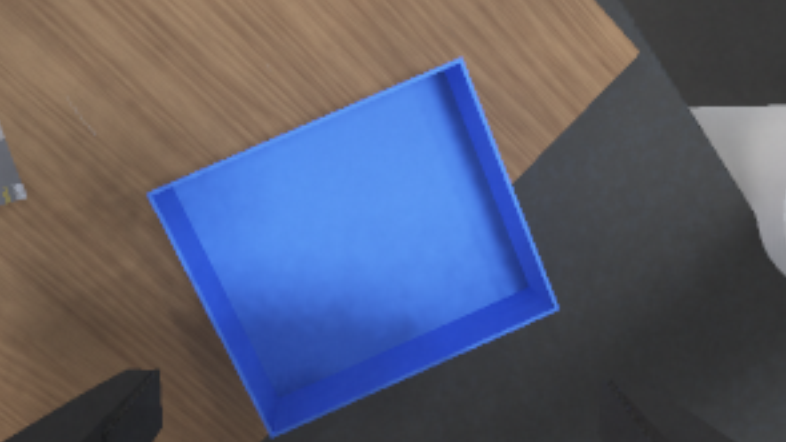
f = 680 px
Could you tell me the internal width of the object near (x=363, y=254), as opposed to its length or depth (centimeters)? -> 10.5
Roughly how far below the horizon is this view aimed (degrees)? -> 79
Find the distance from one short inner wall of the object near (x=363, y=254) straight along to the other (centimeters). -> 12.4
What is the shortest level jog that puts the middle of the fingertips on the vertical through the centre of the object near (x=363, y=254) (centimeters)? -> 1.6
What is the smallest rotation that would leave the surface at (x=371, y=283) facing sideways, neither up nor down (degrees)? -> 90
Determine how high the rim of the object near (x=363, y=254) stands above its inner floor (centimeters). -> 3.5
